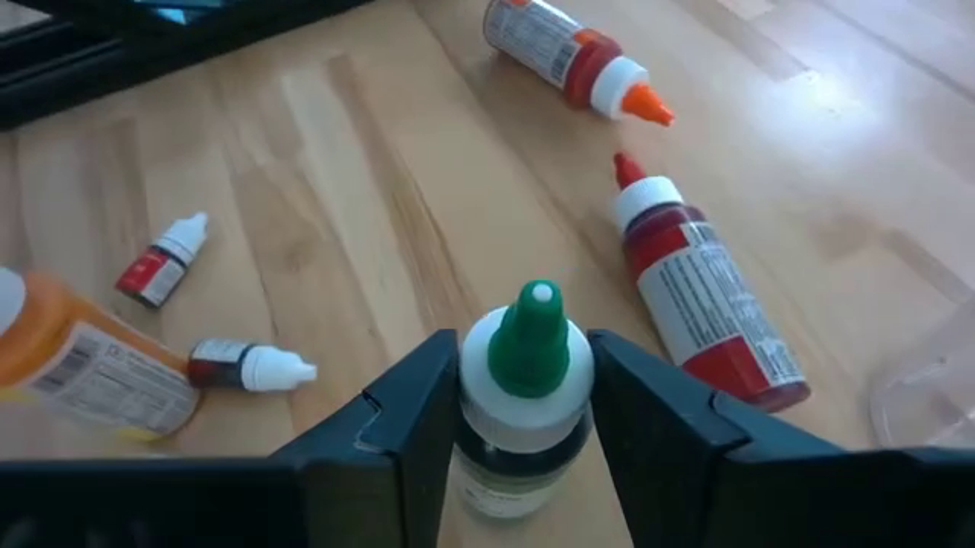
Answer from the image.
### Suppose a laser rangefinder on the camera measures both. Which reflection returns later, the green cap at 529,341 or the large orange bottle at 83,366?
the large orange bottle

### Turn the picture a quarter turn clockwise: would the large orange bottle at 83,366 be below or above the green cap at 529,341?
above

### Towing the green cap at 529,341 and the large orange bottle at 83,366 away from the lens together, is the green cap at 529,341 the trailing one?
yes

### A lid slides in horizontally and hides the green cap at 529,341 only after hiding the large orange bottle at 83,366. From which side of the image does it enter: left or right?
left

